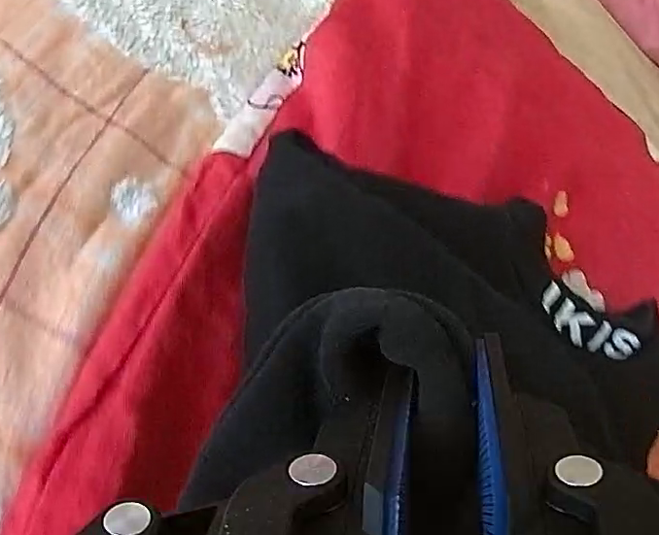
Q: If you measured straight from the surface at (x=302, y=161) to the small black garment at pixel (x=346, y=235) with a ruler, what would you get? (in m)
A: Approximately 0.030 metres.
Q: How far is the red flowered blanket at pixel (x=443, y=80) from me, looking through this camera? (in m)
A: The camera is 0.305 metres from the red flowered blanket at pixel (x=443, y=80).
Q: Is it the case that the small black garment at pixel (x=346, y=235) lies farther from the camera than the surface at (x=418, y=133)?
A: No.
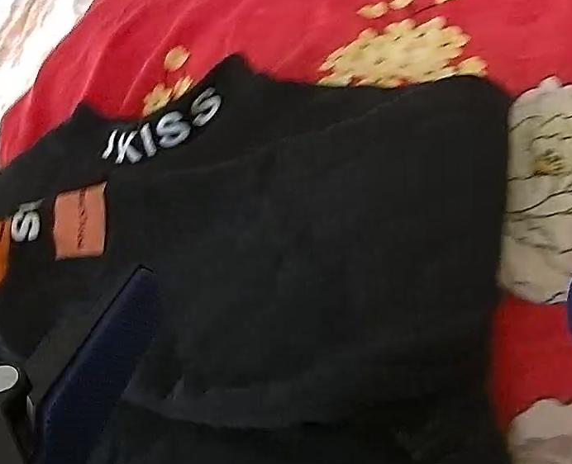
Q: If you measured straight from the surface at (x=285, y=10) to the sweater at pixel (x=303, y=233) with a ruler, what would you get? (in m)
A: Approximately 0.192 metres.
Q: How far is the sweater at pixel (x=303, y=233) from me, looking through this camera? (in m)
A: The camera is 0.222 metres from the sweater at pixel (x=303, y=233).
Q: Is it the case that the surface at (x=456, y=62) lies farther from the camera than the surface at (x=285, y=10)?
A: No.
